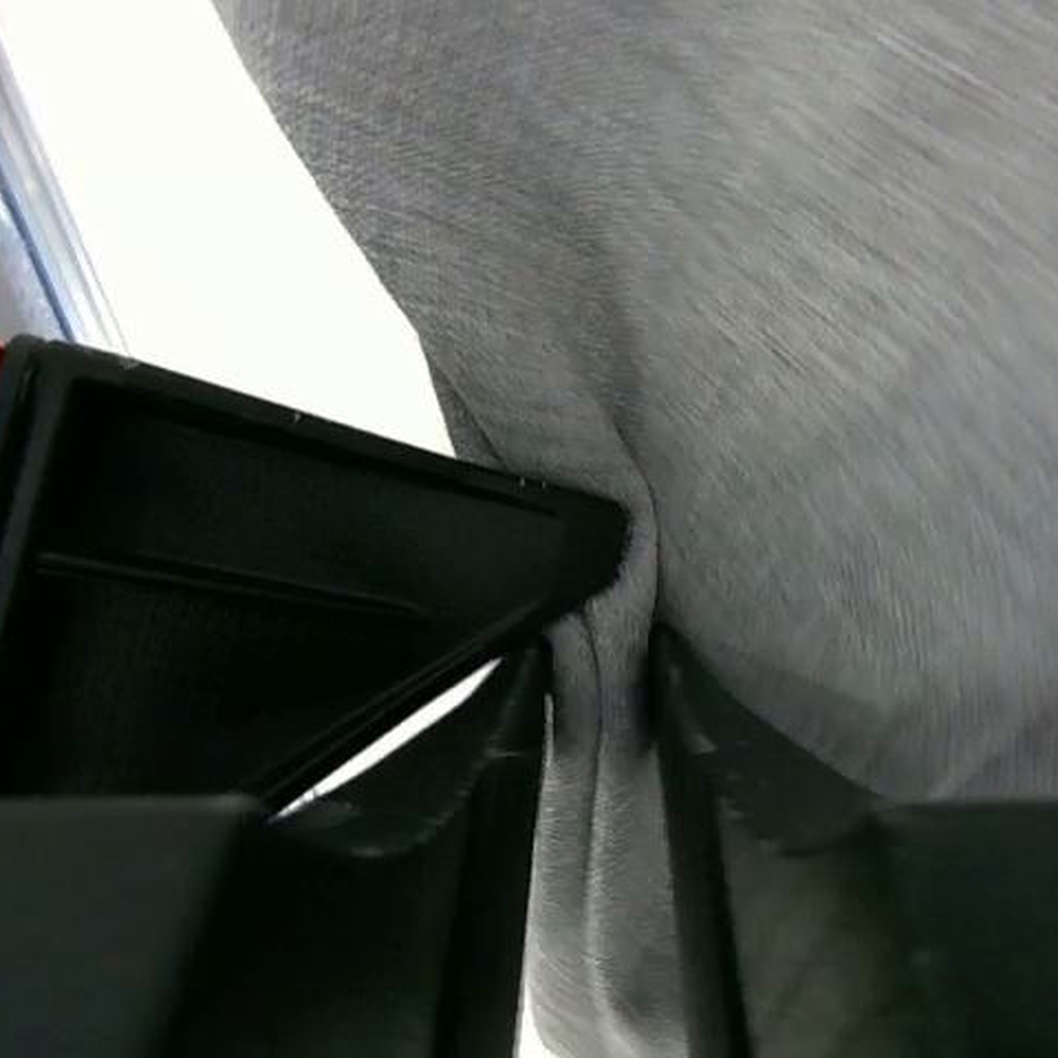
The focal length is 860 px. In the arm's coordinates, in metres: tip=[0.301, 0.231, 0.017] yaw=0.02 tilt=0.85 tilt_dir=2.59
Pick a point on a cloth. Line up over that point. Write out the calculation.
Cloth: at (913, 303)
Where the gripper would land: (597, 651)
Error right in the image ~ 0.042 m
Error up in the image ~ 0.063 m
Image right, in the arm's axes = (cos(yaw), sin(yaw)) = (cos(0.02), sin(0.02)) = (1.000, 0.020)
Image up, in the arm's axes = (-sin(yaw), cos(yaw)) = (-0.020, 1.000)
Move = error right * image right + error up * image up = 0.042 * (1.000, 0.020) + 0.063 * (-0.020, 1.000) = (0.041, 0.064) m
Target = tip + move = (0.301, 0.231) + (0.041, 0.064) = (0.342, 0.295) m
Distance to move = sqrt(0.041**2 + 0.064**2) = 0.076 m
Lined up to begin with (within 0.02 m)? 0.076 >= 0.02, so no
